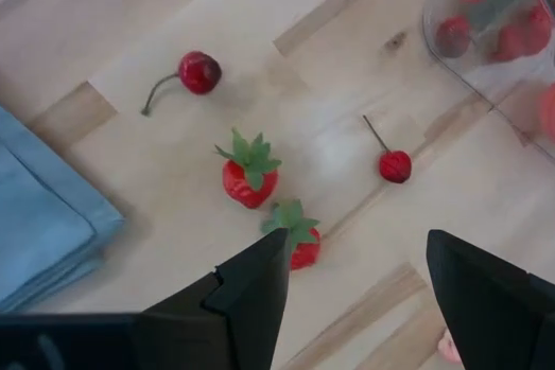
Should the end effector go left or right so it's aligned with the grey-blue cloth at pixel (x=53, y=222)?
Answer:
The lateral correction needed for the grey-blue cloth at pixel (x=53, y=222) is to the left.
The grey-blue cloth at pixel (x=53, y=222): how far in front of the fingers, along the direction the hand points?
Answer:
Along where the gripper points, the separation between its tips and the grey-blue cloth at pixel (x=53, y=222) is 0.068 m.
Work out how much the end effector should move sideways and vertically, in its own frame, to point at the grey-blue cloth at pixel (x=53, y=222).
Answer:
To line the gripper up with the grey-blue cloth at pixel (x=53, y=222) in its own frame, it should move 0.159 m left and 0.027 m down.
